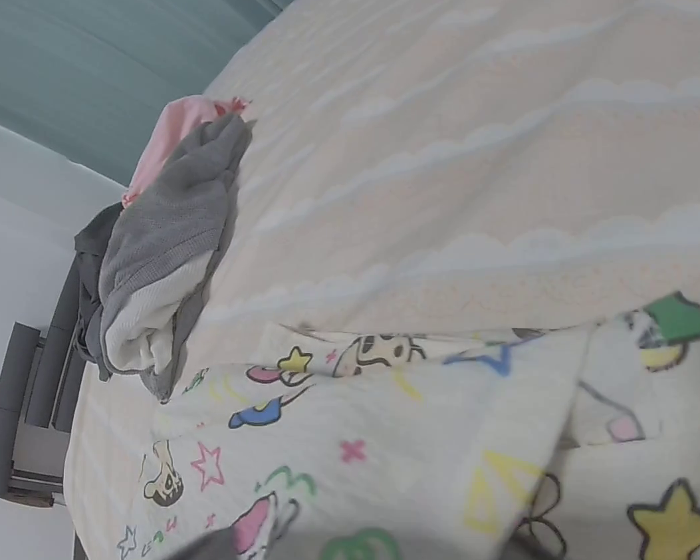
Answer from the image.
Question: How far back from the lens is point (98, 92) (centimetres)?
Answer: 147.6 cm.

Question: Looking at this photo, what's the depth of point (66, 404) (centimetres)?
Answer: 157.9 cm.

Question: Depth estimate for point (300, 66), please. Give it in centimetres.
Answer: 47.9 cm.

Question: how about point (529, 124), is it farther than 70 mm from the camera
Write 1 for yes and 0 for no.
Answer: 1

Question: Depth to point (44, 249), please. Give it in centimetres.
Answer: 176.9 cm.

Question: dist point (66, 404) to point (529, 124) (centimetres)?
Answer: 239.4 cm.

